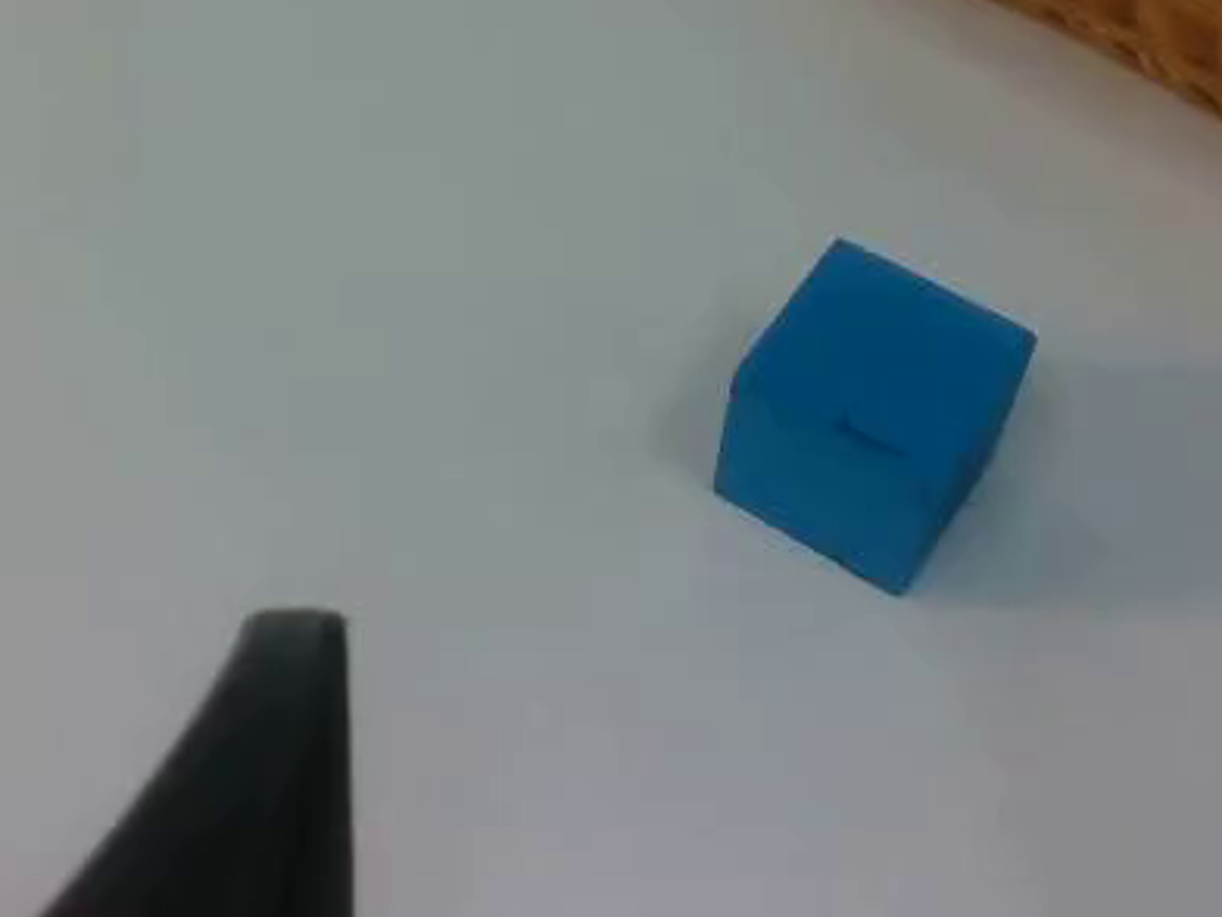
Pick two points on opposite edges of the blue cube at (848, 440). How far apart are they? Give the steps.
Physical span ≈ 6.7 cm
Edge pixels: (792, 539), (938, 285)
Span in the image = √((938 − 792)² + (539 − 285)²) = 293 px
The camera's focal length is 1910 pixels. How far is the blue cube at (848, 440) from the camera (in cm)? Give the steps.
Distance = focal length × physical span / span in the image = 1910 × 6.7 / 293 = 43.7 cm
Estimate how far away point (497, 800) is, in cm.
40.6
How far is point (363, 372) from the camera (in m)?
0.48
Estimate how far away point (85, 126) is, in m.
0.53
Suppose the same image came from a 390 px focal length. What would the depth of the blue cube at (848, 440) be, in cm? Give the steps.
Distance = focal length × physical span / span in the image = 390 × 6.7 / 293 = 8.9 cm
